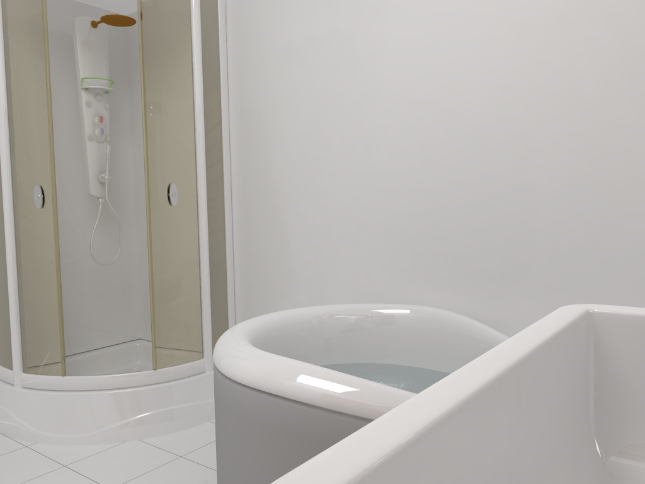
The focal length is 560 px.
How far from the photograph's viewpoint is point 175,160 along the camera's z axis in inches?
103

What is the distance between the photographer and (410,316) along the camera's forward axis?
7.16 feet

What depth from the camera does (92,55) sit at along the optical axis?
9.86 ft

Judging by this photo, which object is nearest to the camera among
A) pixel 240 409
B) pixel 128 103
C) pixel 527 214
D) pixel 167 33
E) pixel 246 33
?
pixel 240 409

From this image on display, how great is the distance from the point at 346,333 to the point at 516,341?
1.68m

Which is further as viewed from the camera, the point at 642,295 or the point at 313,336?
the point at 313,336

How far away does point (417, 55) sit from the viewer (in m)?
2.25

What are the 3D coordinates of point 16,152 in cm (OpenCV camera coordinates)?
(-138, -40, 252)

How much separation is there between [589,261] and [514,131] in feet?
1.75

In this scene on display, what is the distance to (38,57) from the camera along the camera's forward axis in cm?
245

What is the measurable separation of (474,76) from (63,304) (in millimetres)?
2453

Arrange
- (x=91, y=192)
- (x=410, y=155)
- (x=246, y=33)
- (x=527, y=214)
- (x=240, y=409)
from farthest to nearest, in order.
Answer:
(x=91, y=192), (x=246, y=33), (x=410, y=155), (x=527, y=214), (x=240, y=409)

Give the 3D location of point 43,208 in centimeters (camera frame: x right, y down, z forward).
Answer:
(-125, -15, 250)

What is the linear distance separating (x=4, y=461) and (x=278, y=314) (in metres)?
1.38

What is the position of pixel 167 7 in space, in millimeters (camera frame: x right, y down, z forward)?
(-715, -1080, 2571)

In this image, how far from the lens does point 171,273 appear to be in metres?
2.63

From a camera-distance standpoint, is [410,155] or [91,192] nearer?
[410,155]

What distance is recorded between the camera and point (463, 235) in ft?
7.17

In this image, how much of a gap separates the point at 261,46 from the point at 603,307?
2.39 metres

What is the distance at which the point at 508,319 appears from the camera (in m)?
2.10

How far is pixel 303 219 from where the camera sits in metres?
2.67

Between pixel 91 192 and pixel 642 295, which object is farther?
pixel 91 192

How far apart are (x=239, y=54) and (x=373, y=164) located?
3.27ft
